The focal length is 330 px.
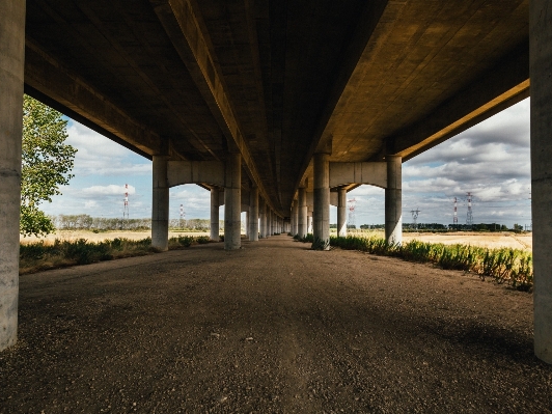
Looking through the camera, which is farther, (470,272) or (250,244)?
(250,244)

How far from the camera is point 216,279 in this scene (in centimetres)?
900

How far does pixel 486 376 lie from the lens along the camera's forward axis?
3.28 m

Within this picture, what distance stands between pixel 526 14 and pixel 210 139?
57.9 ft

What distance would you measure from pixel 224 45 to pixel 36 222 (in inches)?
564

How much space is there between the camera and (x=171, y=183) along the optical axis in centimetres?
2351

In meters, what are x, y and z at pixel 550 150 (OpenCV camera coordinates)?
(2.90, -0.59, 3.45)

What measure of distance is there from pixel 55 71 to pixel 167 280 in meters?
9.15

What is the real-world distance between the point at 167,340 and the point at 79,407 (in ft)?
4.93

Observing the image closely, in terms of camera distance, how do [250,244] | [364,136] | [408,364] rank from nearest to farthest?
[408,364] < [364,136] < [250,244]

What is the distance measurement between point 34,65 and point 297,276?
11.1m

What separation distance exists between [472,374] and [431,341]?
2.85 feet

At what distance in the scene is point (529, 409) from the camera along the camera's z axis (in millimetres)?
2712

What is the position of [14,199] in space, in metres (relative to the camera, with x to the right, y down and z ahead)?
(-3.03, -0.08, 3.83)

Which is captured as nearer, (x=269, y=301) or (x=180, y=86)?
(x=269, y=301)

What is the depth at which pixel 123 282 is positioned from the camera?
8.55 meters

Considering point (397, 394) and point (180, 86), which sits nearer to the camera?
point (397, 394)

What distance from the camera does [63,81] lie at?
1250 centimetres

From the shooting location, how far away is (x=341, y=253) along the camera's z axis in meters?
19.0

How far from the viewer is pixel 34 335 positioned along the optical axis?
4320mm

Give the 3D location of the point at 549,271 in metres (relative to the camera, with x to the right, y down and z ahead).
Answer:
(2.86, 0.67, 3.41)

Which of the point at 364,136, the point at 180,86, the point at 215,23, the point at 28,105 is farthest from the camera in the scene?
the point at 364,136

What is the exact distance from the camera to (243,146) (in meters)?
22.2
